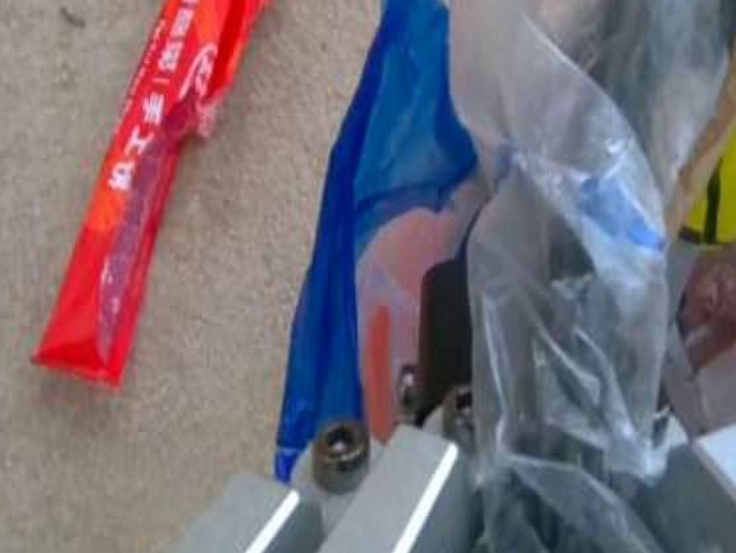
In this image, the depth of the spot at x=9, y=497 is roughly 13.4 inches.
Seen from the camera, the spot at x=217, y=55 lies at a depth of 14.2 inches.
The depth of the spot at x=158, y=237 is 14.9 inches.
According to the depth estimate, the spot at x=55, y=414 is 13.8 inches from the camera.
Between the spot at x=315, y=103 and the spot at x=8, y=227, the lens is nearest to the spot at x=8, y=227.
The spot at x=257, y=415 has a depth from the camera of 15.3 inches.
